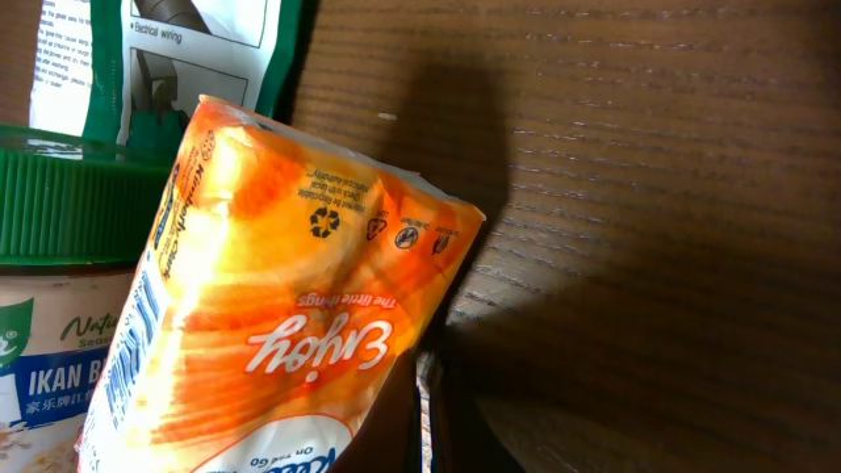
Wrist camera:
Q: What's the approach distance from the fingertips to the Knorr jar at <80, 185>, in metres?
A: roughly 0.010 metres
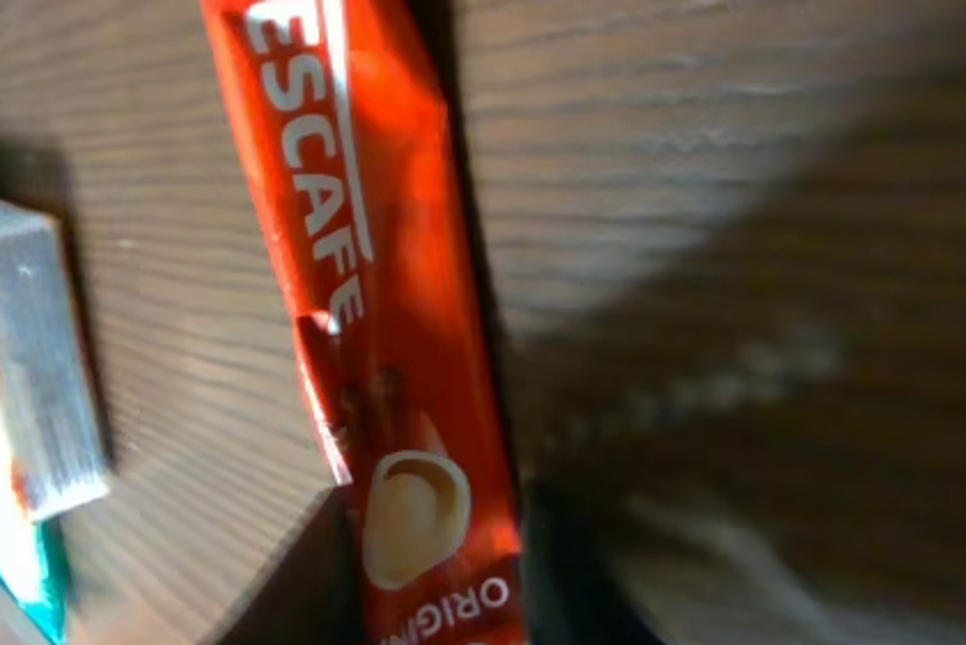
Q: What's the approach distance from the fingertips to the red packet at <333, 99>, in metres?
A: roughly 0.016 metres
